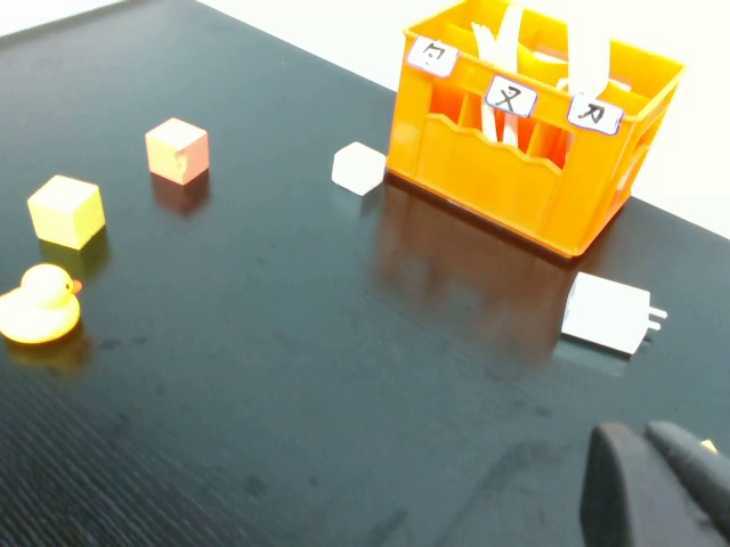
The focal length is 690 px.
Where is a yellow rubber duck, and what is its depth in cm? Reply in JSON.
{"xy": [39, 307], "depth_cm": 43.1}
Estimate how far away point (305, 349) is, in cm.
46.7
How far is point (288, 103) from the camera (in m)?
0.70
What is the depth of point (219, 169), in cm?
60.2
